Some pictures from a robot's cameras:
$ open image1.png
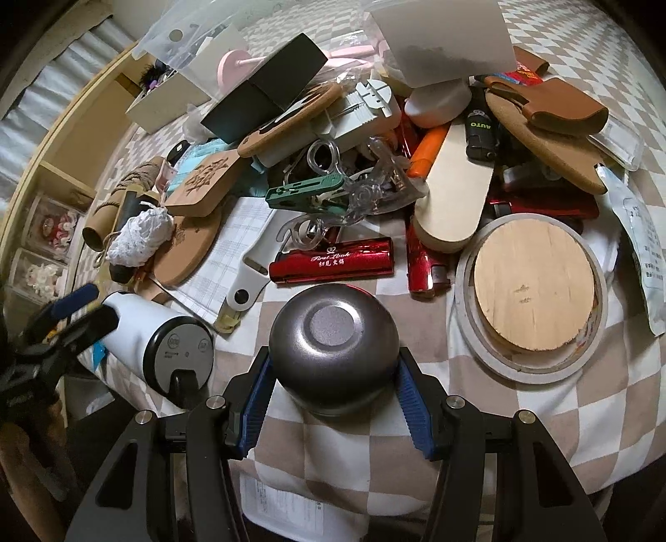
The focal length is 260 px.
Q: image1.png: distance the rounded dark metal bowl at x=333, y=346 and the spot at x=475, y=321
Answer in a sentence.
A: The actual distance between the rounded dark metal bowl at x=333, y=346 and the spot at x=475, y=321 is close to 68mm.
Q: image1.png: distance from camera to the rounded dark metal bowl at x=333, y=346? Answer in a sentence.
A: Looking through the camera, the rounded dark metal bowl at x=333, y=346 is about 92mm away.
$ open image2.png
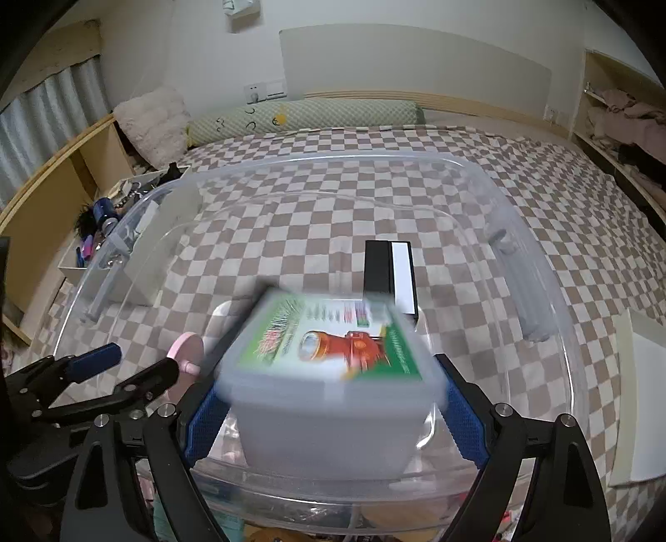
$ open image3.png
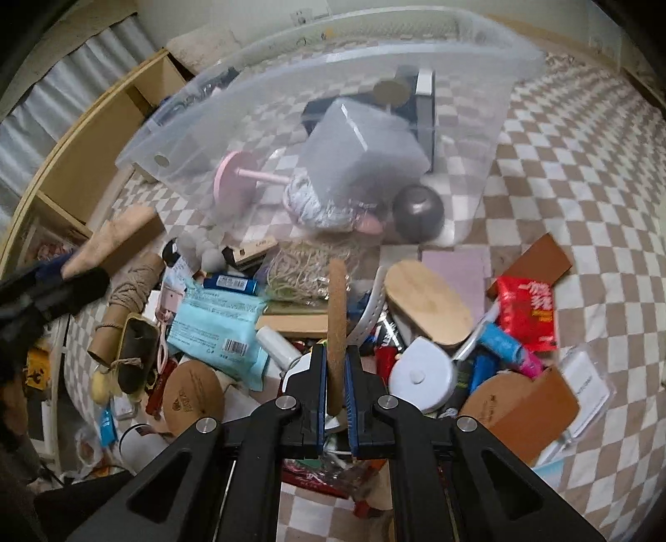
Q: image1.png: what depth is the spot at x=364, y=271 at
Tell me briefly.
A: The spot at x=364, y=271 lies at roughly 146mm from the camera.
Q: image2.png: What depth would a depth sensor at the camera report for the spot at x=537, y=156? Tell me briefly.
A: From the lens, the spot at x=537, y=156 is about 603mm away.
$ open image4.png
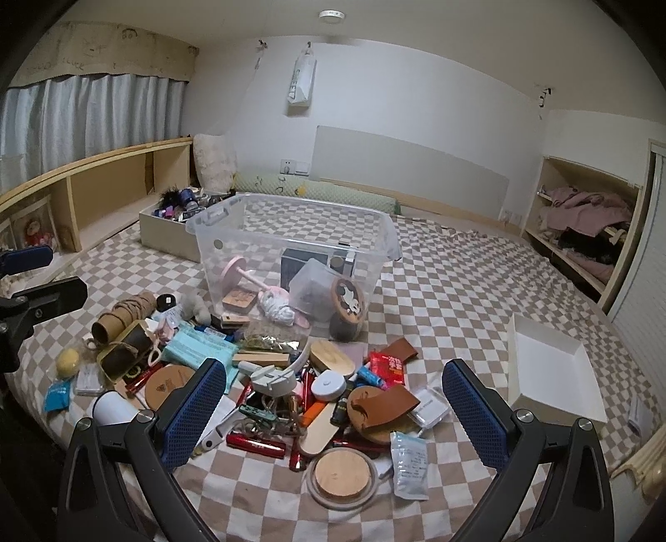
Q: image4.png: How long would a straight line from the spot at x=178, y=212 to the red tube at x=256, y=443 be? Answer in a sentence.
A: The spot at x=178, y=212 and the red tube at x=256, y=443 are 674mm apart.
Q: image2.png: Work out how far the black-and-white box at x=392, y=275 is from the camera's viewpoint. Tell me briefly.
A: The black-and-white box at x=392, y=275 is at a depth of 233mm.
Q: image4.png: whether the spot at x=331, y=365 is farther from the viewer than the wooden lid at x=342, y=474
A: yes
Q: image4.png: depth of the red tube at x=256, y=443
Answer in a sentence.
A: The z-distance from the camera to the red tube at x=256, y=443 is 278mm.
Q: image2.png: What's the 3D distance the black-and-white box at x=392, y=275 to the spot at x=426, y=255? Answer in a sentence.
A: The Euclidean distance from the black-and-white box at x=392, y=275 to the spot at x=426, y=255 measures 190mm.
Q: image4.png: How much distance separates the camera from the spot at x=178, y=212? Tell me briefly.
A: The scene depth at the spot at x=178, y=212 is 646mm.
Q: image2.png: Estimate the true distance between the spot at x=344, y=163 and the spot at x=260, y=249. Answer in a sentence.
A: From the spot at x=344, y=163 to the spot at x=260, y=249 it is 258mm.
